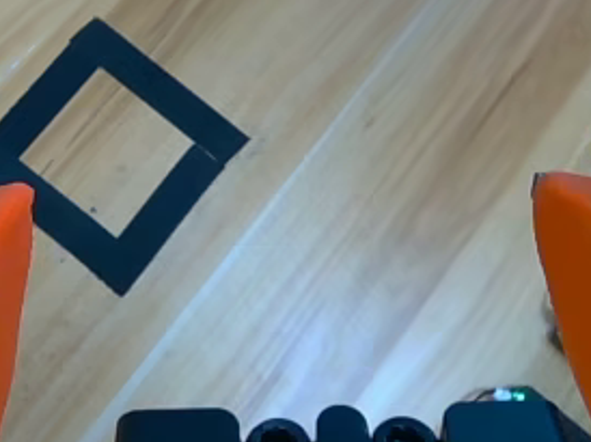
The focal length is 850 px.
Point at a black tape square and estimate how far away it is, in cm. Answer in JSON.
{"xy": [117, 257], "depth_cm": 41.1}
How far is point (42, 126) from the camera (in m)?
0.42
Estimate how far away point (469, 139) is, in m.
0.44
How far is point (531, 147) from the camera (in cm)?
44.6
